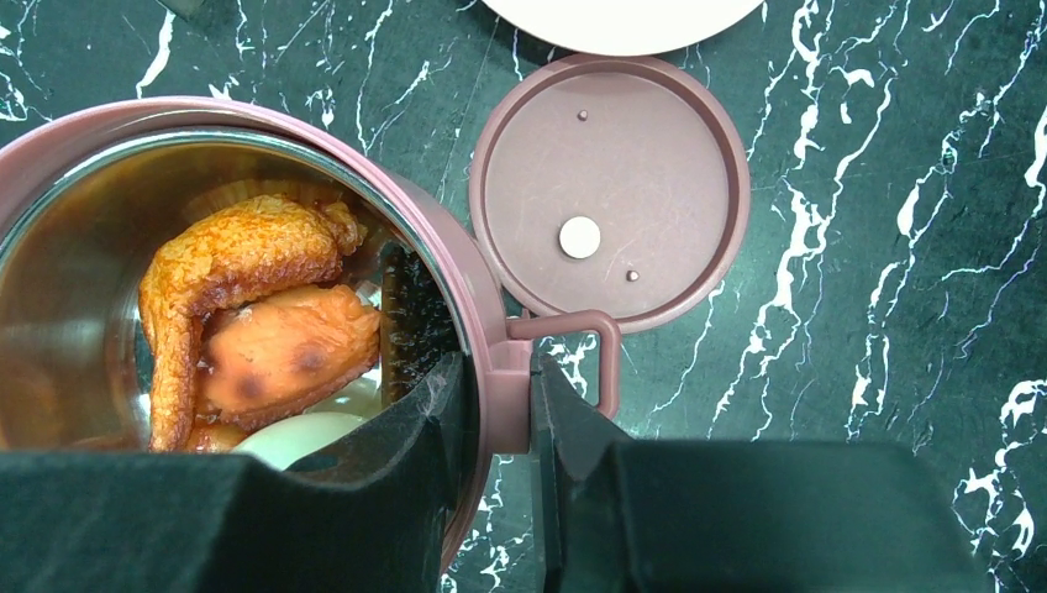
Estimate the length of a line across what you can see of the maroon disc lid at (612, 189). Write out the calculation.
Physical size ~ 14.8 cm
Edges: (473, 161), (747, 217)
Apparent size = sqrt((747 - 473)**2 + (217 - 161)**2) = 280 px
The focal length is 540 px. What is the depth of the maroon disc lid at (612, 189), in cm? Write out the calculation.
Depth = focal length * physical size / apparent size = 540 * 14.8 / 280 = 28.5 cm
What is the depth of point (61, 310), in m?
0.155
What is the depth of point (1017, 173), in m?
0.289
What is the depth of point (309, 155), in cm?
12.6
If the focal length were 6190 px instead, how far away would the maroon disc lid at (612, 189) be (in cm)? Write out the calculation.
Depth = focal length * physical size / apparent size = 6190 * 14.8 / 280 = 327.2 cm
